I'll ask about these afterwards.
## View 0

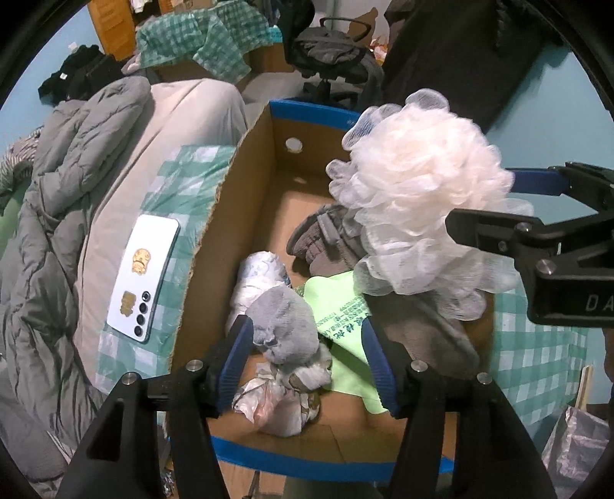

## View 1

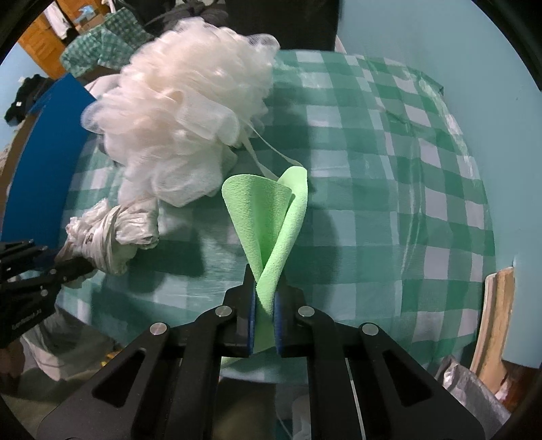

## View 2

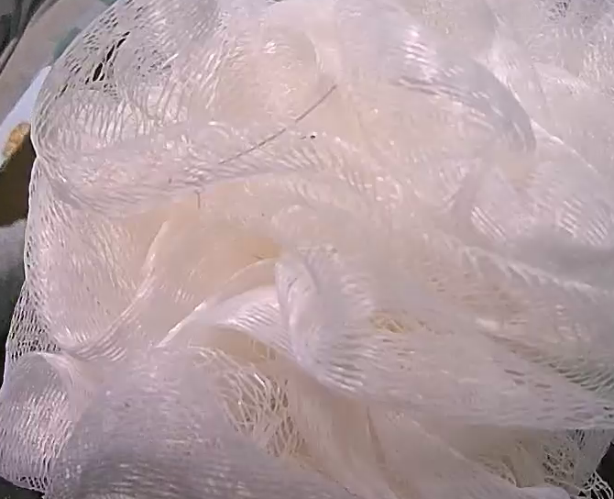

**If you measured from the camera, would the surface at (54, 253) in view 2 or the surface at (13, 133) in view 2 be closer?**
the surface at (54, 253) in view 2

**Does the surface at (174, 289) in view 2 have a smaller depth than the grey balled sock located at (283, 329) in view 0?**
yes

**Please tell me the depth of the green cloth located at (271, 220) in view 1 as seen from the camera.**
4.3 inches

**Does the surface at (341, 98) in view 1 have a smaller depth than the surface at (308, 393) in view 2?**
no

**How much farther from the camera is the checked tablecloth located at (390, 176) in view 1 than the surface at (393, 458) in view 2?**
4.0 inches

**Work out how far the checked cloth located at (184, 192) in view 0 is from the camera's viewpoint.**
11.2 inches

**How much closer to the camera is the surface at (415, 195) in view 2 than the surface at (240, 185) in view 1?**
1.2 inches

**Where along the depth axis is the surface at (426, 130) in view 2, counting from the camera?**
2.5 inches

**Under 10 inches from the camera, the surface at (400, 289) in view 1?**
yes

